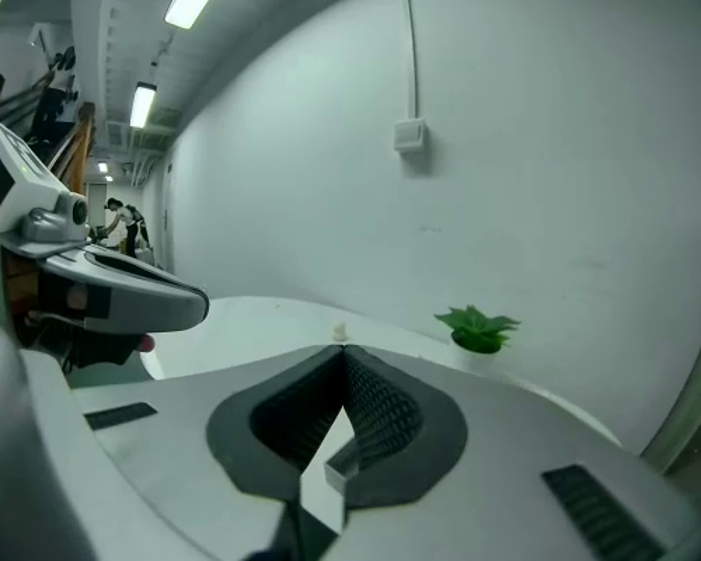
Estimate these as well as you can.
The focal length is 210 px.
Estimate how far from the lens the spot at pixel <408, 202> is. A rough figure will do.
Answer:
I'd estimate 59 centimetres.
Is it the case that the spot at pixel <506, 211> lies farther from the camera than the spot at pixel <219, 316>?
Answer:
no
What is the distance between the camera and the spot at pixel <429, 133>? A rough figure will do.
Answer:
Looks like 50 centimetres.
